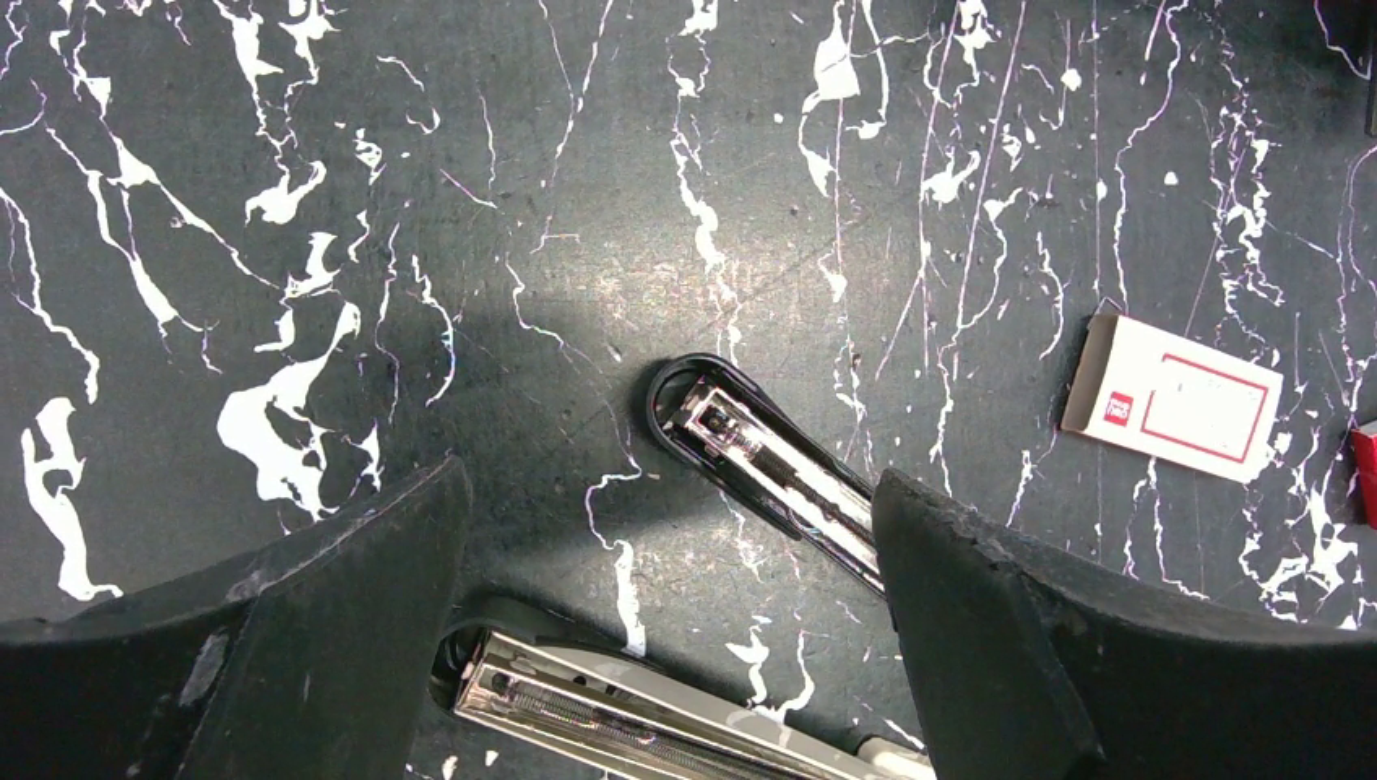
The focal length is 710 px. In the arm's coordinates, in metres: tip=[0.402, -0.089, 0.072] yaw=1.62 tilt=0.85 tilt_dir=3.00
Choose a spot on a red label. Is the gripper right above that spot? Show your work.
Red label: pixel (1121, 405)
Where the gripper would land: (628, 448)
Gap right in the image ≈ 0.156 m
Gap up in the image ≈ 0.011 m
Image right, in the arm's axes = (cos(yaw), sin(yaw)) = (cos(1.62), sin(1.62)) = (-0.049, 0.999)
Image up, in the arm's axes = (-sin(yaw), cos(yaw)) = (-0.999, -0.049)
Move = gap right × image right + gap up × image up = 0.156 × (-0.049, 0.999) + 0.011 × (-0.999, -0.049) = (-0.019, 0.155) m
Target = tip + move = (0.402, -0.089) + (-0.019, 0.155) = (0.383, 0.066) m
Distance to move = √((-0.019)² + 0.155²) = 0.156 m
Lined up (within 0.02 m)? 0.156 ≥ 0.02, so no
